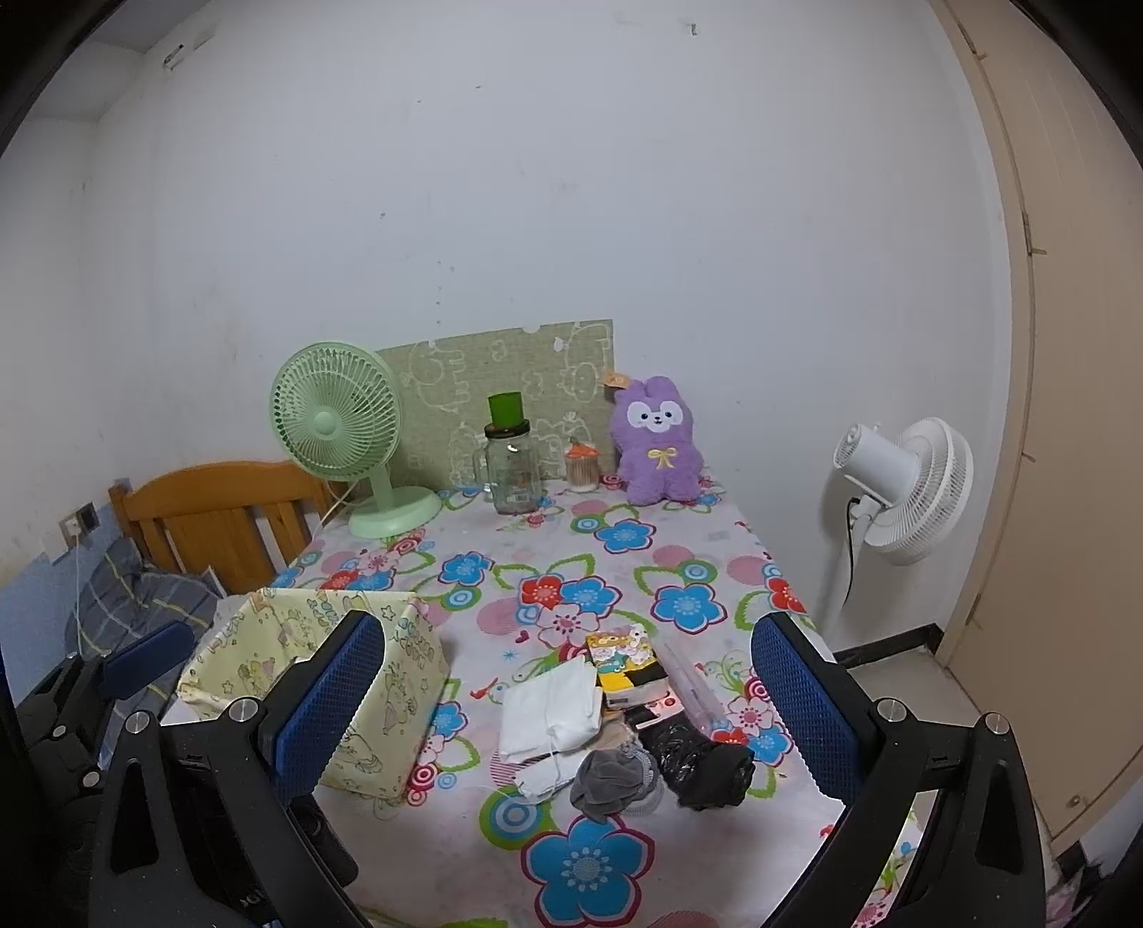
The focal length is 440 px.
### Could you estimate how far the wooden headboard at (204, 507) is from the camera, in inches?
32 inches

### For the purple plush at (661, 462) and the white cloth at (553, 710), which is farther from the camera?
the purple plush

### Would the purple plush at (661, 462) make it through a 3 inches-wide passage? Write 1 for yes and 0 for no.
0

